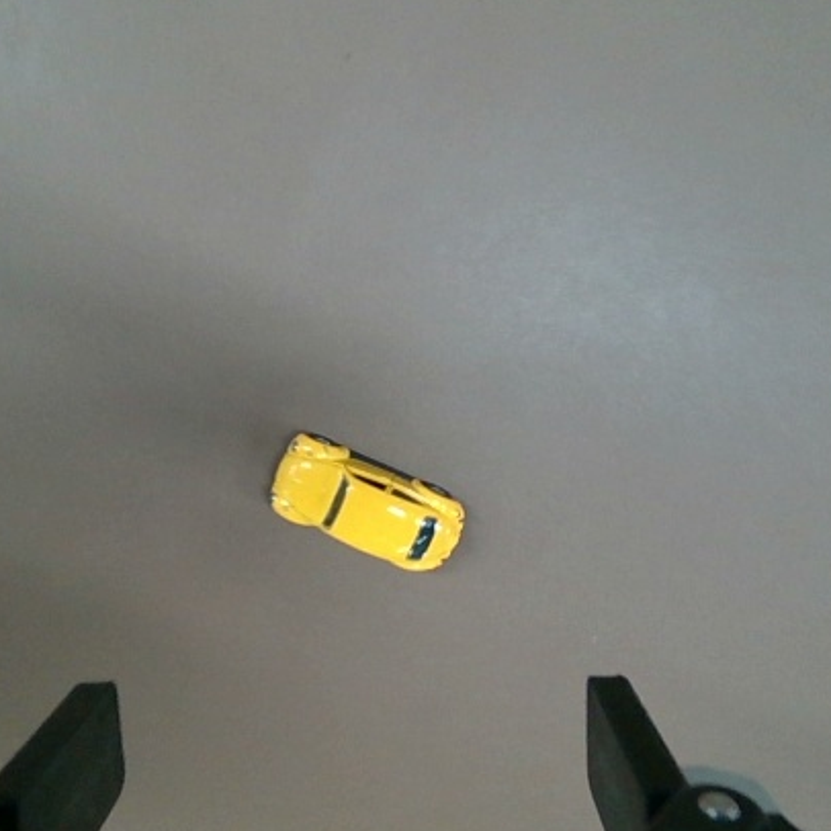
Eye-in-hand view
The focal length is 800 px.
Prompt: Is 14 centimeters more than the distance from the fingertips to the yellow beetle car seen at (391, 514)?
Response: No

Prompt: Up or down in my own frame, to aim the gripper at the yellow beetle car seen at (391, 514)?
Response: Down

